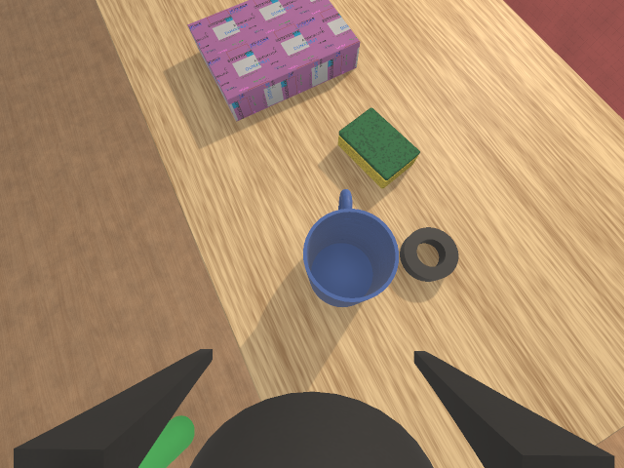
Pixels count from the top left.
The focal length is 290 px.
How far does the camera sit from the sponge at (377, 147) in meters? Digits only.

0.353

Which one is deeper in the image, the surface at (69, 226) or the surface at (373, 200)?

surface at (69, 226)

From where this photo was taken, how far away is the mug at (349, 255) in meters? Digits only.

0.342

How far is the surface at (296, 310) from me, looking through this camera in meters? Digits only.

0.330

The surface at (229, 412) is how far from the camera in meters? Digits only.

0.850

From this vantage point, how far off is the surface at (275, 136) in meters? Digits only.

0.397

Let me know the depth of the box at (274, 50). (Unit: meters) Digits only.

0.384

